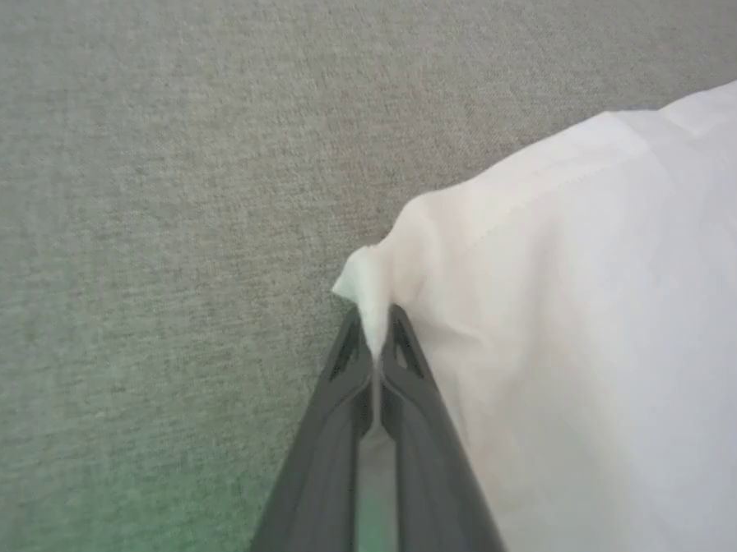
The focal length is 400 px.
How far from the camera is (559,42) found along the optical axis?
0.163m

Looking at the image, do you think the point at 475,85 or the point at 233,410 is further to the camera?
the point at 475,85

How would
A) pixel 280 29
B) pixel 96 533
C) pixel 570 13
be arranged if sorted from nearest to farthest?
pixel 96 533 < pixel 280 29 < pixel 570 13

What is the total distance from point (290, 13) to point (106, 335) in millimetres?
124

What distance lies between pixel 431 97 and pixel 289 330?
0.093 metres

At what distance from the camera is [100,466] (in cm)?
8.9

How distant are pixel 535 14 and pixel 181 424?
0.203m

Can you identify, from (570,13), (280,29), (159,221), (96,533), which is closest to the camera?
(96,533)

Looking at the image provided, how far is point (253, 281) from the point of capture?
106 mm

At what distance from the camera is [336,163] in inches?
4.82

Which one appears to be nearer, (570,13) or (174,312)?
(174,312)

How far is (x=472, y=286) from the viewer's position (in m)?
0.111

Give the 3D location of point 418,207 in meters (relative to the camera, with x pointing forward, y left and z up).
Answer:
(0.119, -0.015, 0.020)

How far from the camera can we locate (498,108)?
14.1 cm

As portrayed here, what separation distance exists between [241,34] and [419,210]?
8.8 cm

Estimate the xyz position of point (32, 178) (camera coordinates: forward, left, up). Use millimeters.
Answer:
(107, 88, 26)

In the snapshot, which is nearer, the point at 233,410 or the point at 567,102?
the point at 233,410

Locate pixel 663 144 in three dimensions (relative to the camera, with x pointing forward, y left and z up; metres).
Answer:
(0.148, -0.115, 0.051)

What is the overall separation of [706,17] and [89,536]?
318 millimetres

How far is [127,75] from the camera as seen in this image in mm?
123

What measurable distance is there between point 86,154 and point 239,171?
0.041 metres

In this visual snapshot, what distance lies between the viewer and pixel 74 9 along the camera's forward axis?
13.0cm

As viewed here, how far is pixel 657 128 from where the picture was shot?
15.1 cm
